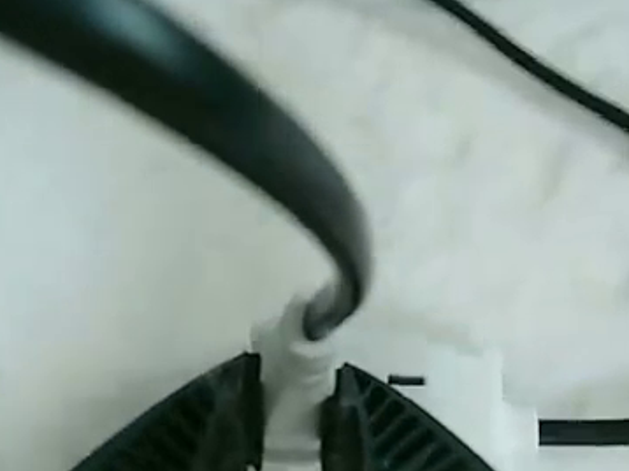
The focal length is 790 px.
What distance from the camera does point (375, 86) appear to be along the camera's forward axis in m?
0.20

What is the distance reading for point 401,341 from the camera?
157 mm

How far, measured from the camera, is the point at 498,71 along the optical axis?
20.4 centimetres

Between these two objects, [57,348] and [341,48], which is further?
[341,48]

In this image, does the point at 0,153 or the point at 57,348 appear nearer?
the point at 57,348

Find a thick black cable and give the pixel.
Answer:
(155, 72)

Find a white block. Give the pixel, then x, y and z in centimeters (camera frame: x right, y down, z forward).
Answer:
(466, 391), at (2.9, 3.0, 14.9)

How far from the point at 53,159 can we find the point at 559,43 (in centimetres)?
13.2

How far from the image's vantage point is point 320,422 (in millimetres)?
129

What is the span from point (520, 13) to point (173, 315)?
120mm

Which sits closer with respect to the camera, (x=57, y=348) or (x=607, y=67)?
(x=57, y=348)

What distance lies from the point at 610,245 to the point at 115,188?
0.387ft

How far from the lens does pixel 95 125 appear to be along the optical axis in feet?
0.68

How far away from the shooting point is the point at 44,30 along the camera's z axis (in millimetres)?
43

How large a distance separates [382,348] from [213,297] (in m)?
0.04

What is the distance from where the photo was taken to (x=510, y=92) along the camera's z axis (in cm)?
20.1

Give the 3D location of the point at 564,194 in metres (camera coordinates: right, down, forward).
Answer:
(0.059, -0.010, 0.185)

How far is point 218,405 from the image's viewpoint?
11.9 centimetres

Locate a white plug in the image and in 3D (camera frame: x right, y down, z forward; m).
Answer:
(287, 343), at (-0.004, 0.017, 0.122)

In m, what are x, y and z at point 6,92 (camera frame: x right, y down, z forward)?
(-0.081, -0.037, 0.214)
